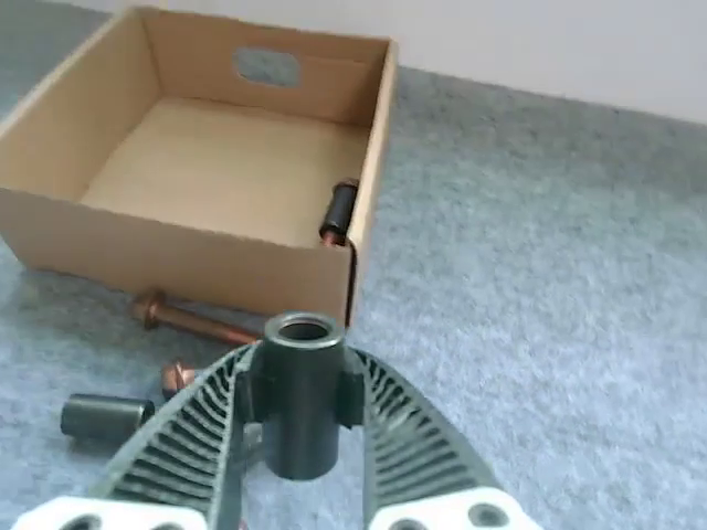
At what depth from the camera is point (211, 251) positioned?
220mm

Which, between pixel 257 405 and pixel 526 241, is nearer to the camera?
pixel 257 405

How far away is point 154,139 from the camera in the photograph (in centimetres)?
34.7

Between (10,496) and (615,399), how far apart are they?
0.28m

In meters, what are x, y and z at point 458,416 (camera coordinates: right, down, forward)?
(0.047, 0.073, 0.240)

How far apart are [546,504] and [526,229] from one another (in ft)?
0.55

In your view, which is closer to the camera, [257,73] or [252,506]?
[252,506]

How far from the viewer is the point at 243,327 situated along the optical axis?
10.12 inches

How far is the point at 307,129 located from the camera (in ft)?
1.20

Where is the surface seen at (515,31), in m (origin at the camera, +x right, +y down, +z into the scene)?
(0.122, -0.186, 0.398)

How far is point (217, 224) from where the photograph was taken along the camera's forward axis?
0.990ft

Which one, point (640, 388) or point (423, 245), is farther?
point (423, 245)

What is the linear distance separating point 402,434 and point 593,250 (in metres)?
0.27

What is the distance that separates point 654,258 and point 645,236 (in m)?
0.02

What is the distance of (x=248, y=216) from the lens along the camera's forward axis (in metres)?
0.31

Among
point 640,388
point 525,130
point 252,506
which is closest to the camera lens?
point 252,506

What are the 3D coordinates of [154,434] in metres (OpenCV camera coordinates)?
(-0.038, 0.031, 0.090)

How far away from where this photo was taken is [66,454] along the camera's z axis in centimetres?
21.9

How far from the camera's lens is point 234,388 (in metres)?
0.11

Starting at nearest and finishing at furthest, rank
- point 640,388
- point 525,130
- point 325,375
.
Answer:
point 325,375, point 640,388, point 525,130

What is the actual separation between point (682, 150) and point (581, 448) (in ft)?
0.93

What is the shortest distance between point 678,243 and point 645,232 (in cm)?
2.1

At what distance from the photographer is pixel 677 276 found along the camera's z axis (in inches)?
12.16
